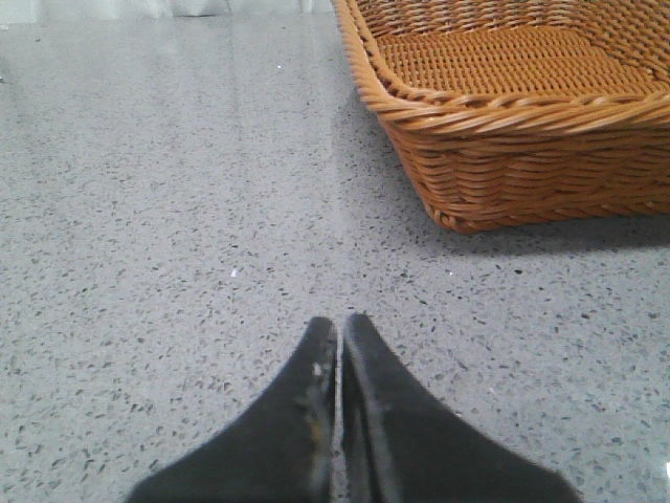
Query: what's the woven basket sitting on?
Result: a speckled grey surface
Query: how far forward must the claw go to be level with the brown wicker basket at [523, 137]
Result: 7.3cm.
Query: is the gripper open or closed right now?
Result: pretty much closed
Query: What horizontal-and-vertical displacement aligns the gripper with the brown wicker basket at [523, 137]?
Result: 6.4cm right and 4.0cm up.
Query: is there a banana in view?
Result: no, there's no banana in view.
